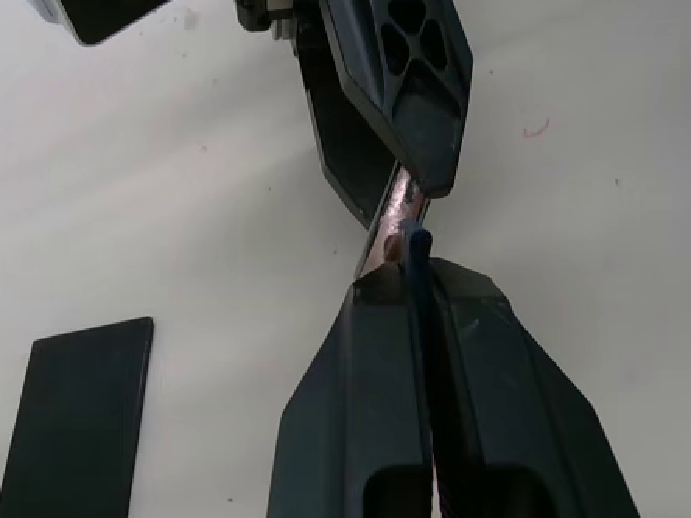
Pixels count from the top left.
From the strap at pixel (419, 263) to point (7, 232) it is 0.279 m.
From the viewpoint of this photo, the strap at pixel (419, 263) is 0.089 m away.
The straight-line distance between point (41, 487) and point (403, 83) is 0.199 m.
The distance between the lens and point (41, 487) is 0.224 m.
